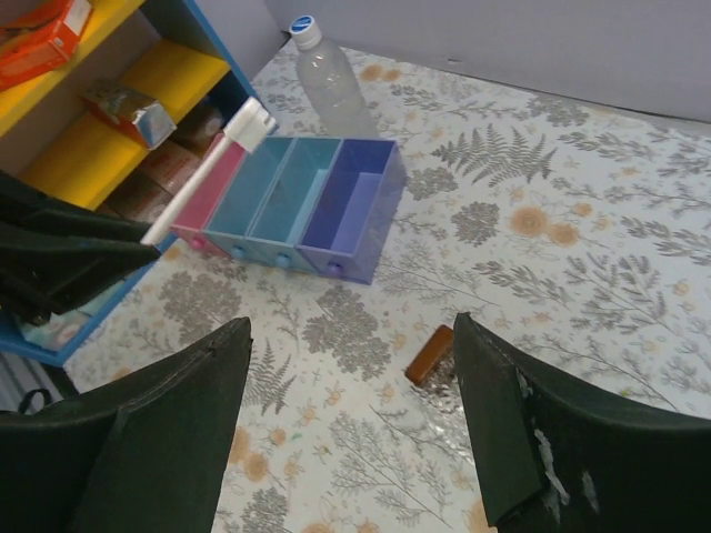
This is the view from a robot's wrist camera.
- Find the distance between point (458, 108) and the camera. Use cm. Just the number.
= 62.0
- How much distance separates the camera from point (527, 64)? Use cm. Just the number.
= 58.8
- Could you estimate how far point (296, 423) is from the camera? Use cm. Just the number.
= 48.9
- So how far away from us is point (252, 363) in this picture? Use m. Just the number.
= 0.544
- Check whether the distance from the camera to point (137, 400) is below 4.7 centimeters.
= No
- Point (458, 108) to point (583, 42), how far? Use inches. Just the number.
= 6.6
